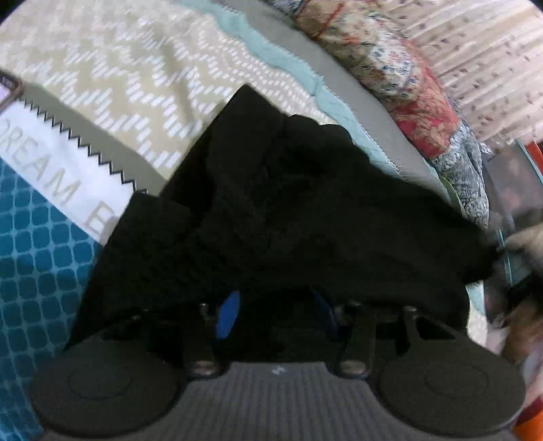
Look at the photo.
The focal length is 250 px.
In this image, the depth of pixel (x=312, y=90) is roughly 31.8 cm.
The camera's distance to the bedspread at (x=112, y=78) is greater than its distance to pixel (x=70, y=157) by 2.7 cm.
For pixel (x=95, y=317) versus pixel (x=154, y=168), the deeper object is pixel (x=154, y=168).
Pixel (x=154, y=168) lies at a distance from the bedspread at (x=112, y=78) of about 8.6 cm.
The distance from the camera to pixel (x=407, y=46) comes out to 55.5 cm.
Looking at pixel (x=417, y=122) and pixel (x=64, y=284), what sits nearer the lens is pixel (x=64, y=284).
